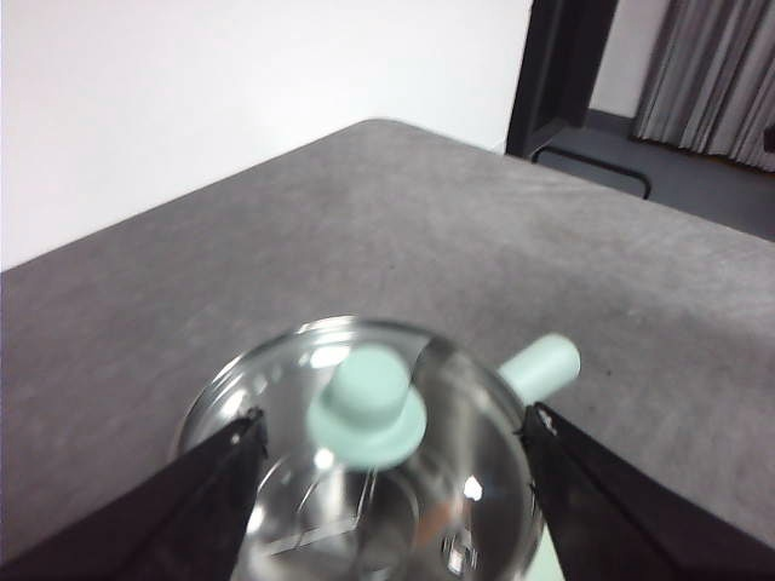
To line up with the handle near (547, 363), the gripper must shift right.
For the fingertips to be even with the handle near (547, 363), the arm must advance 0.190 m.
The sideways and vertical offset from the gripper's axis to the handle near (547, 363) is 0.090 m right and 0.086 m down.
